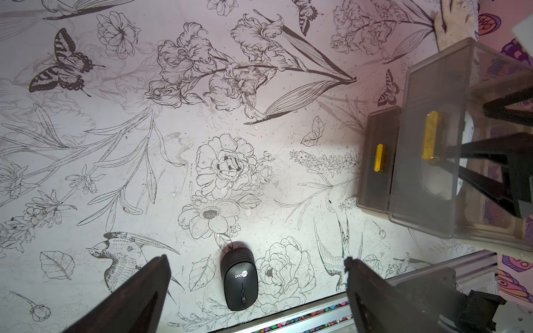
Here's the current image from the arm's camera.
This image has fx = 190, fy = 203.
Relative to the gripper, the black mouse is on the left.
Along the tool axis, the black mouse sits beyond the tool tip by 5.3 inches.
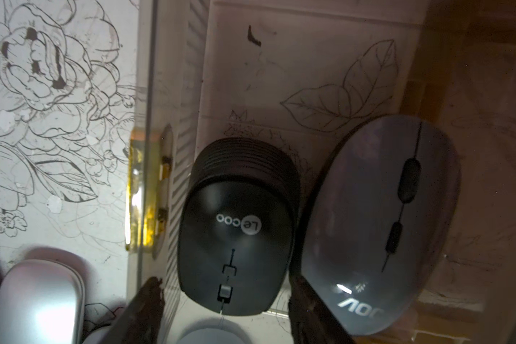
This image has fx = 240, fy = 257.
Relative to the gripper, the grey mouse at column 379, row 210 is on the right.
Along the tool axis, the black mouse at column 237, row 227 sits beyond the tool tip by 0.8 inches.
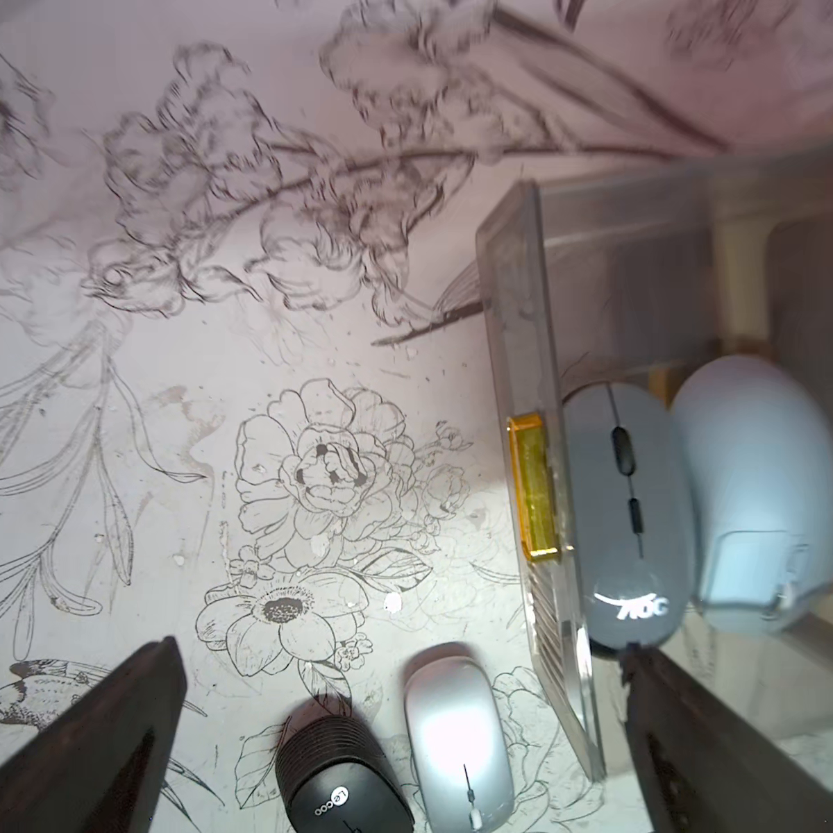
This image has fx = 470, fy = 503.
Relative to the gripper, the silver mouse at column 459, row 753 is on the right.
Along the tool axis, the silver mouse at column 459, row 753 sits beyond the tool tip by 3.8 inches.
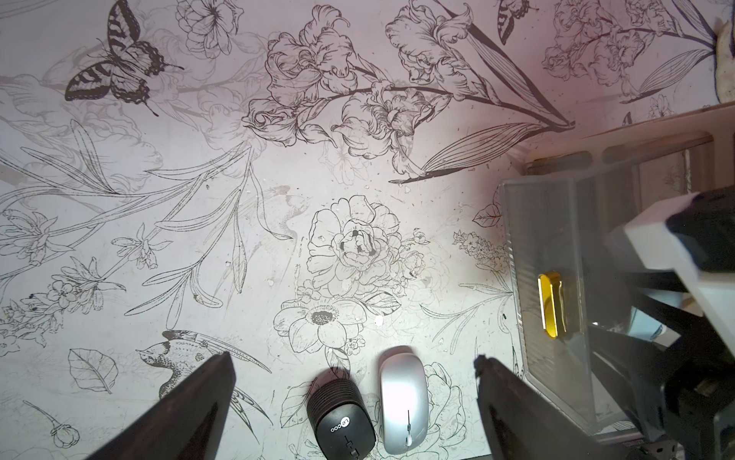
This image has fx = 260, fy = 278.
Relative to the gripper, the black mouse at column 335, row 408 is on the left.
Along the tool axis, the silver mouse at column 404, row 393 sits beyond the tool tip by 4.5 inches.
